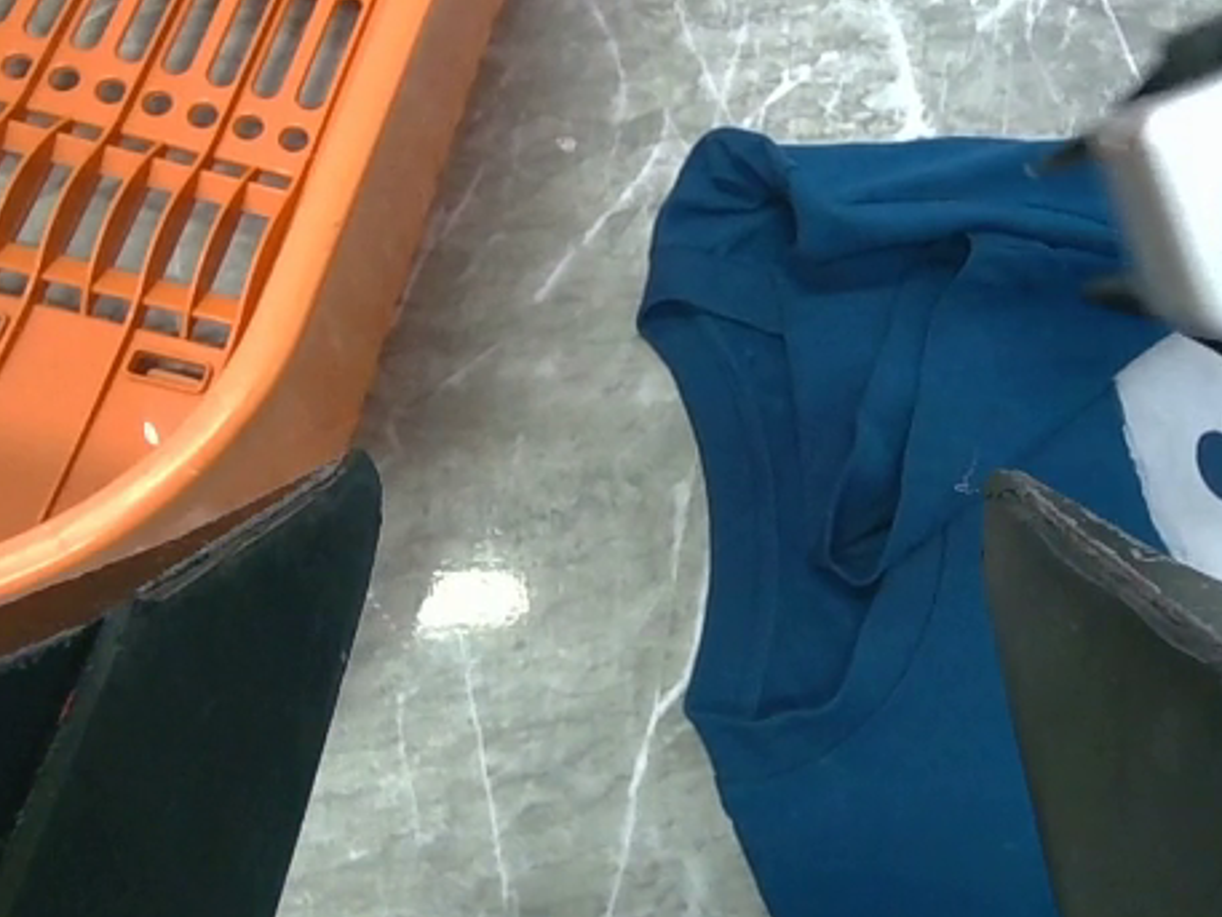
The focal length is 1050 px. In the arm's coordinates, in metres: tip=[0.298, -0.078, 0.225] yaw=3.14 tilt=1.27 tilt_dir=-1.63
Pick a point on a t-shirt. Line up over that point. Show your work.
T-shirt: pixel (867, 319)
Where the gripper would land: (579, 654)
Error right in the image ≈ 0.099 m
Error up in the image ≈ 0.124 m
Image right, in the arm's axes = (cos(yaw), sin(yaw)) = (cos(3.14), sin(3.14)) = (-1.000, 0.002)
Image up, in the arm's axes = (-sin(yaw), cos(yaw)) = (-0.002, -1.000)
Move = error right × image right + error up × image up = 0.099 × (-1.000, 0.002) + 0.124 × (-0.002, -1.000) = (-0.099, -0.124) m
New position = tip + move = (0.298, -0.078) + (-0.099, -0.124) = (0.199, -0.202) m
Length of the move = √((-0.099)² + (-0.124)²) = 0.159 m
Lined up to begin with (within 0.02 m)? 0.159 ≥ 0.02, so no
